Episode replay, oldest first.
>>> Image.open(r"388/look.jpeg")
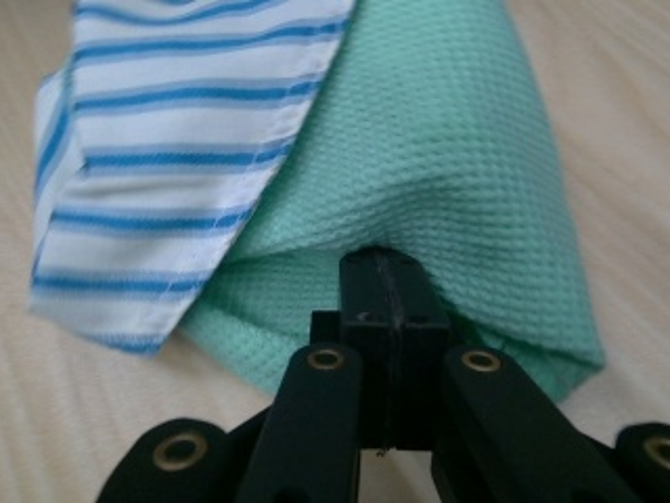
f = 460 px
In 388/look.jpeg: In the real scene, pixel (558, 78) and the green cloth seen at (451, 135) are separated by 0.07 metres, point to point.
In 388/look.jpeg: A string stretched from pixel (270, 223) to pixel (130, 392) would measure 0.06 metres.
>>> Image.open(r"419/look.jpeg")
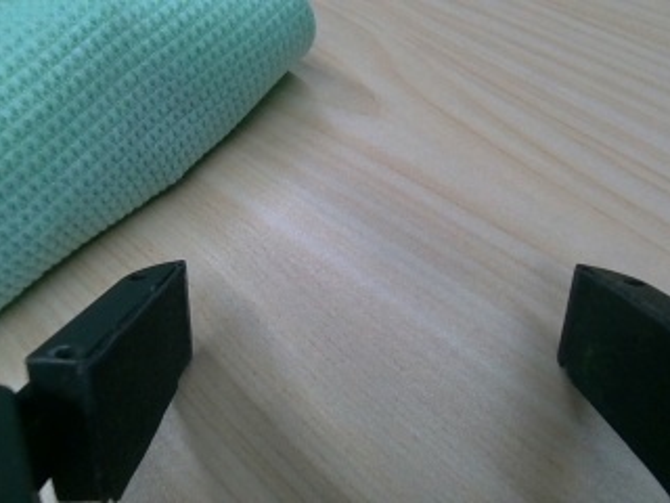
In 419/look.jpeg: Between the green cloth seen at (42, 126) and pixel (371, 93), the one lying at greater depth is pixel (371, 93).
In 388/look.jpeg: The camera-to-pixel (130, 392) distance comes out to 0.11 metres.
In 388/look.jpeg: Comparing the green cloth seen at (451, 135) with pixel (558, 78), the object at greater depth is pixel (558, 78).
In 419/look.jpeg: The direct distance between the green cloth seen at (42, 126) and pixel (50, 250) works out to 0.03 metres.
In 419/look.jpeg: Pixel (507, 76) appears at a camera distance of 0.14 metres.
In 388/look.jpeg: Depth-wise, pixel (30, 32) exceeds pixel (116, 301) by 0.05 metres.
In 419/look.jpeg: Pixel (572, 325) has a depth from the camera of 0.08 metres.
